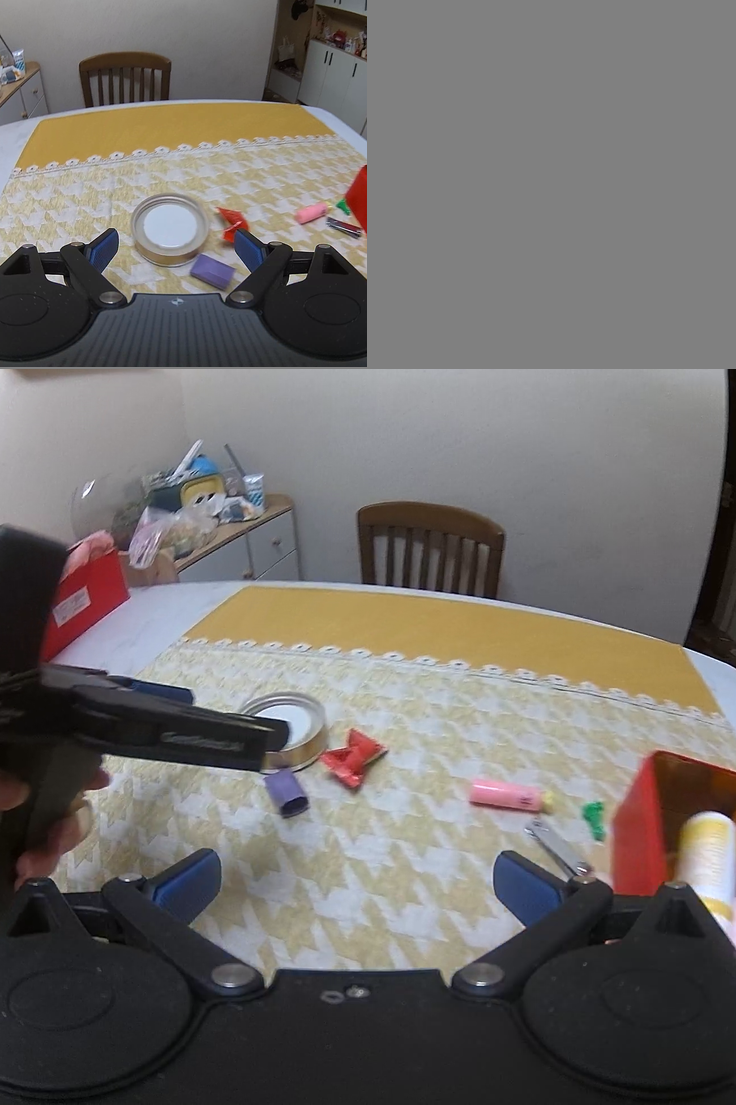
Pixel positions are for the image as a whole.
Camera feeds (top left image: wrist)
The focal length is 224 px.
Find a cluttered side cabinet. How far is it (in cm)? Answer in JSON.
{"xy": [9, 90], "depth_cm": 57.1}
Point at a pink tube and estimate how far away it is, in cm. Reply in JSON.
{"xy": [312, 214], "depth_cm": 23.8}
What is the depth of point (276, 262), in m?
0.080
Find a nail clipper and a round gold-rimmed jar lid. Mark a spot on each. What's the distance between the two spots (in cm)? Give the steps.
Nail clipper: pixel (343, 226), depth ≈ 22.9 cm
Round gold-rimmed jar lid: pixel (169, 232), depth ≈ 20.7 cm
Difference in the image plane ≈ 22.7 cm
Depth difference = 22.9 − 20.7 = 2.2 cm
Straight-line distance = √(difference in the image plane² + depth difference²) = √(22.7² + 2.2²) = 22.8 cm
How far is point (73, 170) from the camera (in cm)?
29.9
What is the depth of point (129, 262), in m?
0.201
